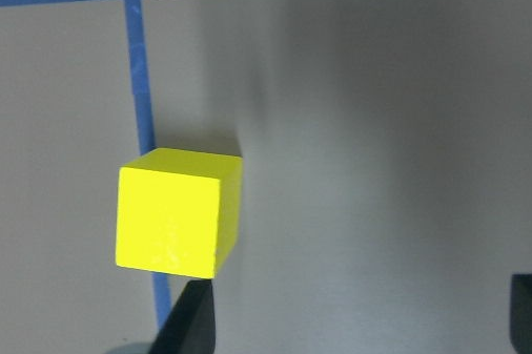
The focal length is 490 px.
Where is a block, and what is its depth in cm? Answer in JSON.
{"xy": [177, 194], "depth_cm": 23.6}
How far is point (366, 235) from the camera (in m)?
0.281
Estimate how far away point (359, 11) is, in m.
0.266
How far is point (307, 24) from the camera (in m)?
0.269
